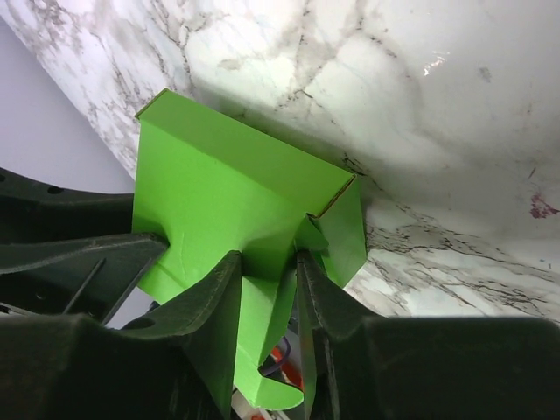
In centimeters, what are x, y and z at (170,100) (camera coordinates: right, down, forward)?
(-6.0, -6.0, 18.4)

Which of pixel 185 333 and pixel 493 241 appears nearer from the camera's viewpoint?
pixel 185 333

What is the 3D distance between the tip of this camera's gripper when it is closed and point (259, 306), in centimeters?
2.3

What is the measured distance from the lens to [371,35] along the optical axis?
101 mm

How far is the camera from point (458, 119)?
98 millimetres

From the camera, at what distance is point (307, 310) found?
0.083 metres

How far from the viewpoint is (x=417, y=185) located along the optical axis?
0.128 m

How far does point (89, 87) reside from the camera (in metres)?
0.418

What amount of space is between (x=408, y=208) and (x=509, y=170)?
47 mm

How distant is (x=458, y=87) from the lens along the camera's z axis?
0.093 meters

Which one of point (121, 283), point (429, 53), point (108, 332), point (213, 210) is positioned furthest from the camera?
point (121, 283)

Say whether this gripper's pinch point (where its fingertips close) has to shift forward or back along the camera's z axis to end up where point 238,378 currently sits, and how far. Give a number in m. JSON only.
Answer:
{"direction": "forward", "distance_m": 0.024}

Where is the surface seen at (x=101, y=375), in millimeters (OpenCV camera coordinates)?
(-21, 19, 40)

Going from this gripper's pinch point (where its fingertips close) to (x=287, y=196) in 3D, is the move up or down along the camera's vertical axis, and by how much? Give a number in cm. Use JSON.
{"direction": "up", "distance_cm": 2.6}

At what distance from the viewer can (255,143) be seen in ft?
0.504

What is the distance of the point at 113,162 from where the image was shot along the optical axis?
67.4cm

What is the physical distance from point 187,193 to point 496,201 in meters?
0.130

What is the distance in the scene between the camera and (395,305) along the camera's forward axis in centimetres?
20.8

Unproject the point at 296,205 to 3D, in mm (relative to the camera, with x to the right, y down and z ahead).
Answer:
(5, -2, 128)

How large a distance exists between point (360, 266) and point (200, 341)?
131mm

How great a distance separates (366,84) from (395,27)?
22 millimetres

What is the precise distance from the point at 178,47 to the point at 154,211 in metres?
0.092

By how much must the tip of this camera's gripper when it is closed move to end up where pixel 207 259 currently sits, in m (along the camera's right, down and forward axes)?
(-0.031, 0.004, 0.022)

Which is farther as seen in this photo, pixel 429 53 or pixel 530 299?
pixel 530 299

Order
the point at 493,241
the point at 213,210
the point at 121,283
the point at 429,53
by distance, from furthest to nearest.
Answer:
the point at 121,283 → the point at 213,210 → the point at 493,241 → the point at 429,53

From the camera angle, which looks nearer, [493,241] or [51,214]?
[493,241]

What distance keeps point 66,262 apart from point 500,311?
216mm
